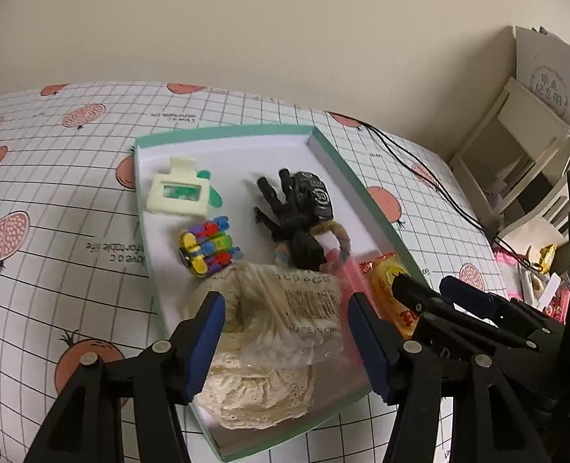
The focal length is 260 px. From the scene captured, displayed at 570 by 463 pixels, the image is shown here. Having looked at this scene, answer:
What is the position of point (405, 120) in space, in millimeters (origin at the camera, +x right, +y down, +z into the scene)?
(269, -247, 494)

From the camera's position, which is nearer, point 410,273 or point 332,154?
point 410,273

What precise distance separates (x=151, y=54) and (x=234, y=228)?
37.7cm

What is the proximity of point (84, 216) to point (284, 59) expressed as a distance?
1.325 feet

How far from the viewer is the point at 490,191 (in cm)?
61.3

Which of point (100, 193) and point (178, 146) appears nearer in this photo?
point (100, 193)

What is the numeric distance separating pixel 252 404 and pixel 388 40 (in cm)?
55.3

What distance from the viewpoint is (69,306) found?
14.4cm

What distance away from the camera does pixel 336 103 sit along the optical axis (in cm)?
46.5

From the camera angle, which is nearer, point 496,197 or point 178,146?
point 178,146

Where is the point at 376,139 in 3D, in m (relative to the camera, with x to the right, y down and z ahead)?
(0.168, -0.169, 0.431)

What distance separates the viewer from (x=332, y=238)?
0.848ft

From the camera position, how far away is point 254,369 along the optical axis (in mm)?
140

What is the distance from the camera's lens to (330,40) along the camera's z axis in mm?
359

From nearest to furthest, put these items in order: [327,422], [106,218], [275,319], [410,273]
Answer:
1. [275,319]
2. [327,422]
3. [106,218]
4. [410,273]

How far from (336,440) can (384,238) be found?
8.01 inches

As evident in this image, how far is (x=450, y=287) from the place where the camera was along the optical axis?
0.17 meters

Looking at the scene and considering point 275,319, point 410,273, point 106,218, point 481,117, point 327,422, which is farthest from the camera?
point 481,117

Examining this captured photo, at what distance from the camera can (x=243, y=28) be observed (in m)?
0.34

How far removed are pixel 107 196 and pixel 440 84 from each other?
0.61m

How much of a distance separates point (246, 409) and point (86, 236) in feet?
0.64

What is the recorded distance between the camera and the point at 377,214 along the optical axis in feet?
0.88

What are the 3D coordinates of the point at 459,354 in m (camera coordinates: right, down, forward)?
(0.073, 0.051, 0.080)
